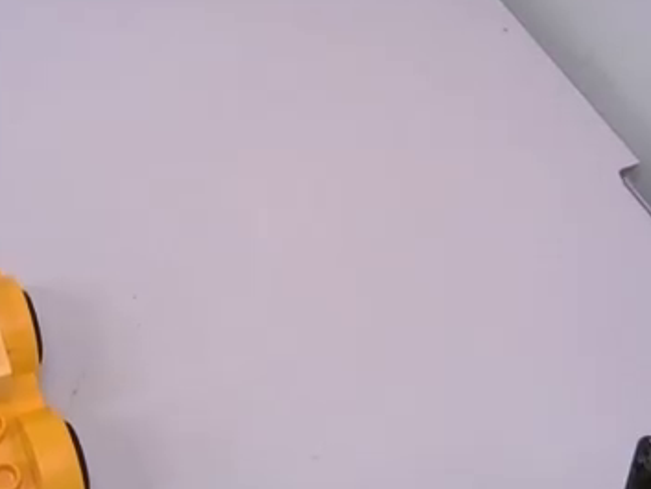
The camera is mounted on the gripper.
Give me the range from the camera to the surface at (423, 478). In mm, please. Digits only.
283
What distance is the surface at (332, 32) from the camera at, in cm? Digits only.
41.7
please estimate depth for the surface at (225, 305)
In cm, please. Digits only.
28.8
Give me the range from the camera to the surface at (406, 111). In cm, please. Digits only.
40.3
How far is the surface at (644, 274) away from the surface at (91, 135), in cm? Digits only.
30.1
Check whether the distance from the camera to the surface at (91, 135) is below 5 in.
No
